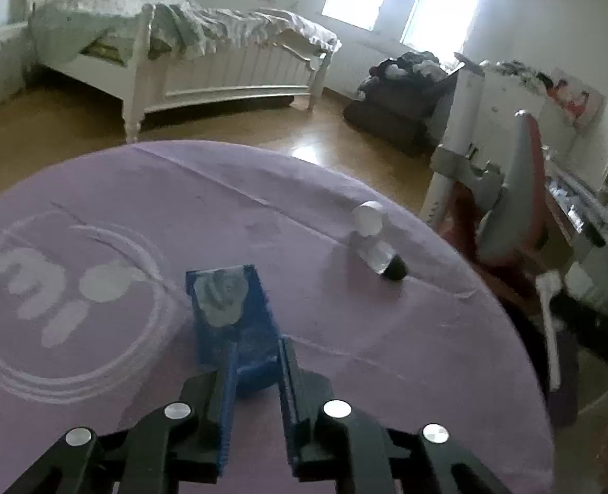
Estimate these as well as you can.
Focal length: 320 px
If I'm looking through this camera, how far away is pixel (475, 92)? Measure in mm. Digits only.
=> 697
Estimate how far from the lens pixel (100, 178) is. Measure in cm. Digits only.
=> 25.1
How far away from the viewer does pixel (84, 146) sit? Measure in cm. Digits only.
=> 125.8
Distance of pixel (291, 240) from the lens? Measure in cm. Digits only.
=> 28.9
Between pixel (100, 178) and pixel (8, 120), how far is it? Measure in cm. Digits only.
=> 202.5
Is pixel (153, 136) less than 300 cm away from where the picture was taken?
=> Yes.
